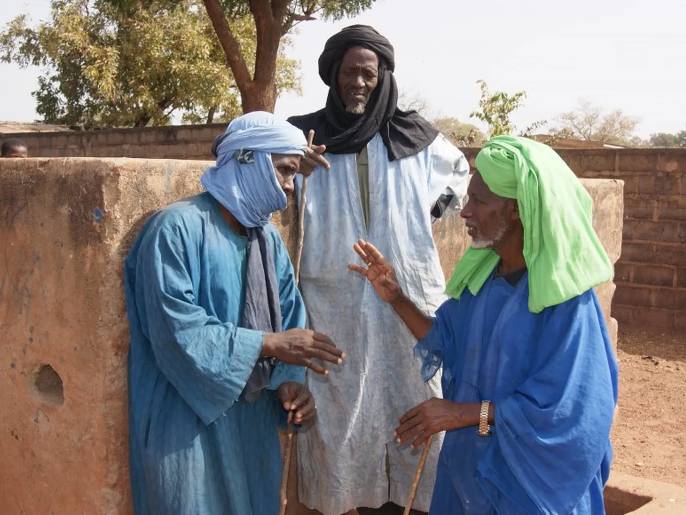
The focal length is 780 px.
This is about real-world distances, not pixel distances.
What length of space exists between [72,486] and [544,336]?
5.12ft

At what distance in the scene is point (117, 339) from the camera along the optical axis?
238 centimetres

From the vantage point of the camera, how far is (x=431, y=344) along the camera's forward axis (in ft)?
8.71

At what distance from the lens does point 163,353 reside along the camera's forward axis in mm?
2125

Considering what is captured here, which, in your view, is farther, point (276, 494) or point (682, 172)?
point (682, 172)

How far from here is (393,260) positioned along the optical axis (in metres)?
3.15

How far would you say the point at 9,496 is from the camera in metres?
2.76

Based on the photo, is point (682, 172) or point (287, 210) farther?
point (682, 172)

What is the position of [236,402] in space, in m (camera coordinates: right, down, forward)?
(-0.32, 0.44, 2.35)

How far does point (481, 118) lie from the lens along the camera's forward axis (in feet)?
43.2

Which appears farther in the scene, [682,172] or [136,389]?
[682,172]

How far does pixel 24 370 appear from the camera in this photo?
8.59 ft

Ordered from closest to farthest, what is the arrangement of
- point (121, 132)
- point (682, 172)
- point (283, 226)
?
point (283, 226) < point (682, 172) < point (121, 132)

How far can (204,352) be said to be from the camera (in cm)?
210

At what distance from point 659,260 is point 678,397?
2.36m

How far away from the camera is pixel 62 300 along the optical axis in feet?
8.00

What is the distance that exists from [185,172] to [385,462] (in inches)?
60.5

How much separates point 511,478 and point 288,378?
2.39 ft

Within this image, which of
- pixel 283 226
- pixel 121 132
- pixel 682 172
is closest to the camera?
pixel 283 226

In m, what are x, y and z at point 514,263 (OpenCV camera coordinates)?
(0.53, 0.02, 2.42)

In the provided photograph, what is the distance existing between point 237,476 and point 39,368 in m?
0.81

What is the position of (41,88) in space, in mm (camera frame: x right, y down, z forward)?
(-8755, -4914, 22732)

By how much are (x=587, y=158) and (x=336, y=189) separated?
6132mm
